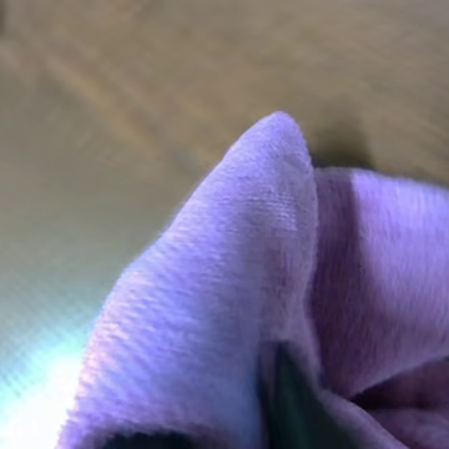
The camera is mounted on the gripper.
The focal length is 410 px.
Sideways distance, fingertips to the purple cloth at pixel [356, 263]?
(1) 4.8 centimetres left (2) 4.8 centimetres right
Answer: 2
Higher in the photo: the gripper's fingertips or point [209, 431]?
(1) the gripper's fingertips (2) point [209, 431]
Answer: 1
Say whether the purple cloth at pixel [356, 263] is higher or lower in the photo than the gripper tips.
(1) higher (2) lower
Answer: 1
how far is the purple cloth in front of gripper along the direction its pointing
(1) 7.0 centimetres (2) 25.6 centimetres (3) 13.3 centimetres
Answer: 1
